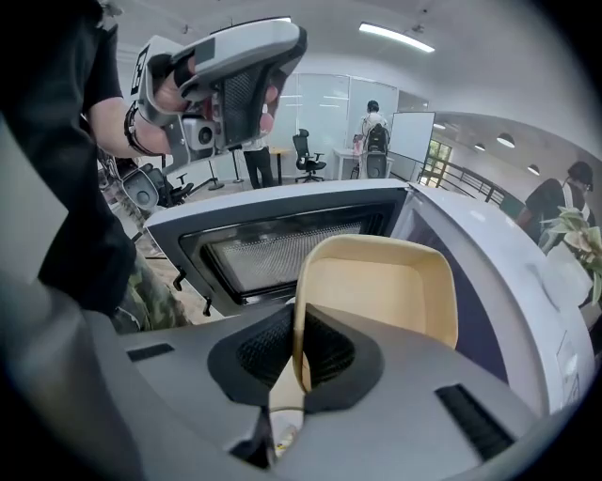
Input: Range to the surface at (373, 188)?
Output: ~6.9in.
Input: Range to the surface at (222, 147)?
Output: ~5.1in.
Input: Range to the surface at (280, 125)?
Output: ~111.5in.
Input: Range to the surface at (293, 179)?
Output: ~135.7in.
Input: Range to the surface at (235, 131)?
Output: ~4.6in.
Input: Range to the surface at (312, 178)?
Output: ~130.7in.
